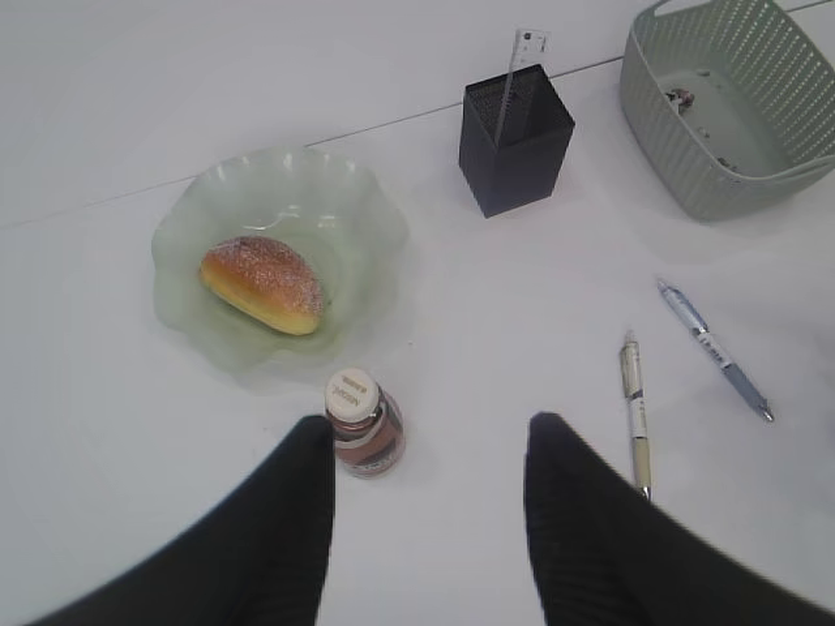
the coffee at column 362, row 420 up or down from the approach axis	down
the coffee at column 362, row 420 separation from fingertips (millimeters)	277
